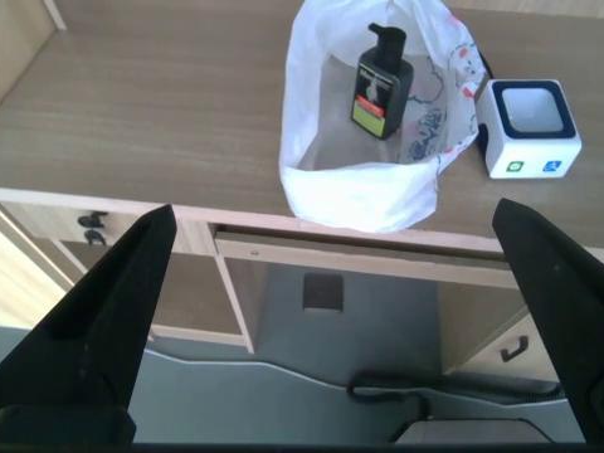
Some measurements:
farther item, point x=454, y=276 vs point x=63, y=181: Point x=454, y=276
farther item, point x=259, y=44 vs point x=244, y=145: Point x=259, y=44
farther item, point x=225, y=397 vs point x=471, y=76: Point x=225, y=397
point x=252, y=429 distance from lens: 99.8cm
